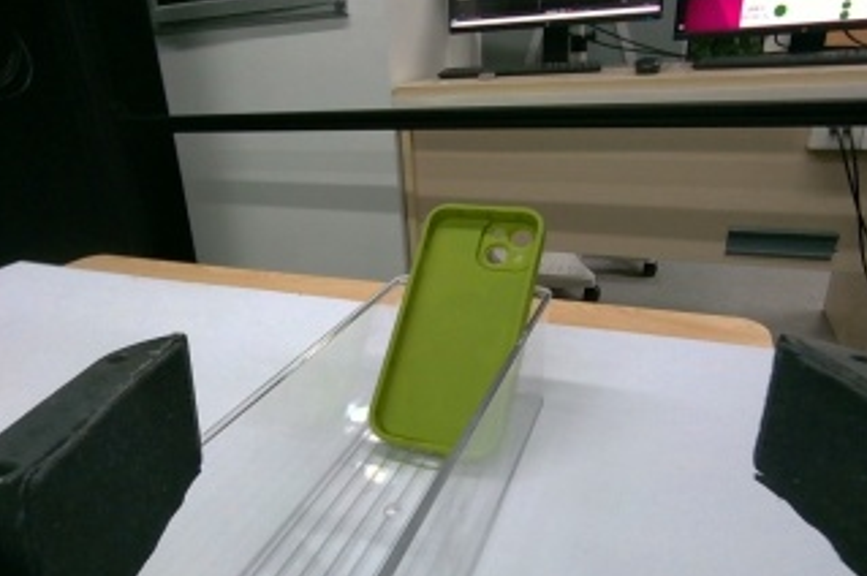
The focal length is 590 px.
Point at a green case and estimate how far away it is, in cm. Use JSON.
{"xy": [466, 308], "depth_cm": 34.9}
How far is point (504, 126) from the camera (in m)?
1.12
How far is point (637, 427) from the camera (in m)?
0.33
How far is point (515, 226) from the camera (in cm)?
36.3
